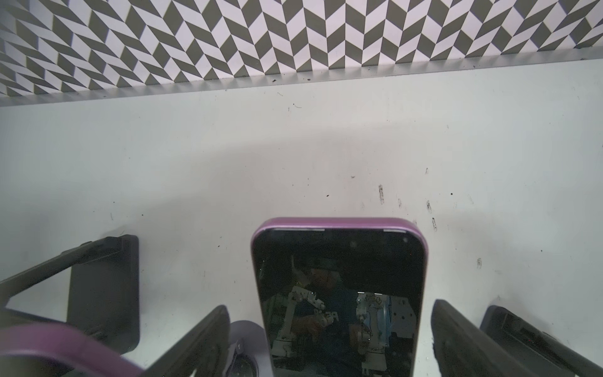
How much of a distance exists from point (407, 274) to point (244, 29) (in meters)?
0.315

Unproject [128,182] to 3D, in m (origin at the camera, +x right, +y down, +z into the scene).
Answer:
(-0.249, -0.018, 0.269)

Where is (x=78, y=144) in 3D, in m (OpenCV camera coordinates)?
(-0.343, -0.071, 0.297)

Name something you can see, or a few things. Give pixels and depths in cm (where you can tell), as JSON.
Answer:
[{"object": "phone", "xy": [339, 277], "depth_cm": 8.4}, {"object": "stand", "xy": [251, 333]}]

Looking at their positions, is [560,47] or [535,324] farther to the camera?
[560,47]

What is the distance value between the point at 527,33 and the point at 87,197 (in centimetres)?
59.3

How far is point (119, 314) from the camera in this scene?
0.211 metres

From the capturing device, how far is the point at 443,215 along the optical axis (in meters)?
0.226

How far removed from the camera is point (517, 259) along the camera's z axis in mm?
206

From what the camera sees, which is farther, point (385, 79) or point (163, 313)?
point (385, 79)

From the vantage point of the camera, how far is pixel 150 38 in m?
0.269

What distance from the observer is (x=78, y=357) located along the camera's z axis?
0.211ft

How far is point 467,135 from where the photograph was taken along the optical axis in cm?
25.4

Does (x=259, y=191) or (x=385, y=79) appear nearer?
(x=259, y=191)

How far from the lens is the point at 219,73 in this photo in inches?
12.45

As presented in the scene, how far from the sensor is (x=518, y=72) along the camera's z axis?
10.99 inches

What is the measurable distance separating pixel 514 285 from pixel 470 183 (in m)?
0.102

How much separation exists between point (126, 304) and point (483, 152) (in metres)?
0.417
